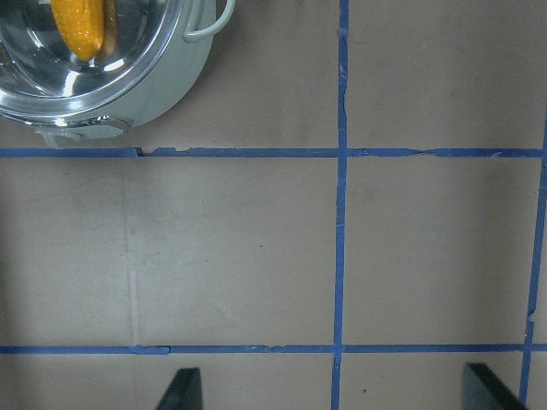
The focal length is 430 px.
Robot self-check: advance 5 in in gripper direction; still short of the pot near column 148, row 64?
Yes.

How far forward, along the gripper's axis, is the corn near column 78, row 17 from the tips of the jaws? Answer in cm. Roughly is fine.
Around 25 cm to go.

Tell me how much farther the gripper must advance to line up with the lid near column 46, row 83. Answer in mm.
252 mm or so.

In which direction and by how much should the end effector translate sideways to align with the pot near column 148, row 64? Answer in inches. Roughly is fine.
5 in left to line up with the pot near column 148, row 64.

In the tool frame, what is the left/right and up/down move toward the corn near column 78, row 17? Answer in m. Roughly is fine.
The sideways and vertical offset from the gripper's axis to the corn near column 78, row 17 is 0.21 m left and 0.22 m up.

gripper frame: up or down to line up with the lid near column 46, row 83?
In the gripper's frame, pointing straight at the lid near column 46, row 83 requires the gripper to move up.

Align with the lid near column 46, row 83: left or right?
It's left for the lid near column 46, row 83.

